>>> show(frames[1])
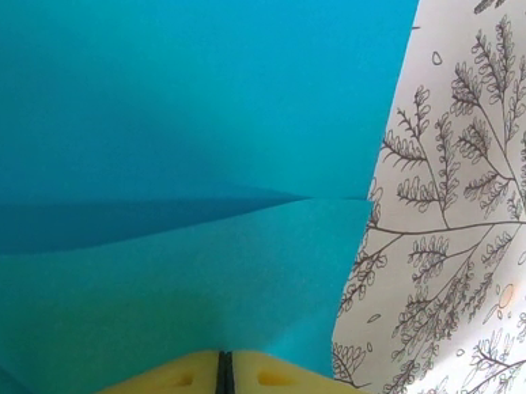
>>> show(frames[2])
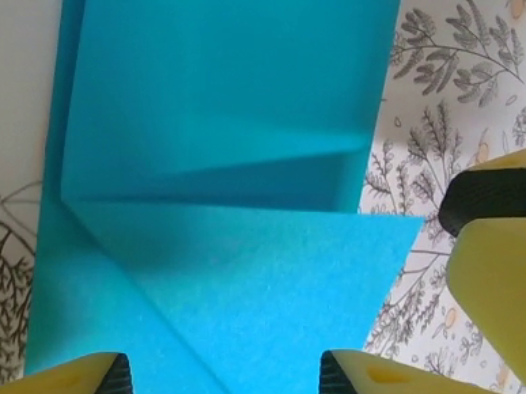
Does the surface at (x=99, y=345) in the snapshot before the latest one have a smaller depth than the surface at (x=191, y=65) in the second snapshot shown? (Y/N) Y
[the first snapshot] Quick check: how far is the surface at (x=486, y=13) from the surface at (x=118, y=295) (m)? 0.103
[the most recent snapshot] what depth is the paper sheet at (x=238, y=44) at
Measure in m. 0.115
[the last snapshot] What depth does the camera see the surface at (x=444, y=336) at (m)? 0.231
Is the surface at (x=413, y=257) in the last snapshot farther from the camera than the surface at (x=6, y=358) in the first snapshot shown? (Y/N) Y
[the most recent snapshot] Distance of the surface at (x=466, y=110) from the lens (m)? 0.203
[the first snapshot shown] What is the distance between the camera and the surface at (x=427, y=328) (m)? 0.150
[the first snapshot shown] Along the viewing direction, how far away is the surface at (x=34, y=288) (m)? 0.067
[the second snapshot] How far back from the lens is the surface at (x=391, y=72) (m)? 0.161
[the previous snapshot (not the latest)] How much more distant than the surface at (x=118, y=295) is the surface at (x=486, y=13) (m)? 0.047
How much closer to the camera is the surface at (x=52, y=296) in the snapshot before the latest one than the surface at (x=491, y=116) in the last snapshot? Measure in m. 0.151
